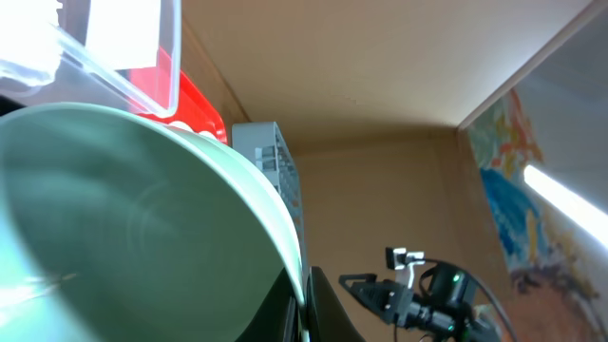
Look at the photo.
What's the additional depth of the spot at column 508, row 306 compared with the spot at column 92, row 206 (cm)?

roughly 89.0 cm

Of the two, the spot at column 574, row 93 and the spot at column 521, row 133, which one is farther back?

the spot at column 521, row 133

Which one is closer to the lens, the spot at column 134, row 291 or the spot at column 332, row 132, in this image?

the spot at column 134, row 291

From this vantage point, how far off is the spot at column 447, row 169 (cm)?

roughly 114.3 cm

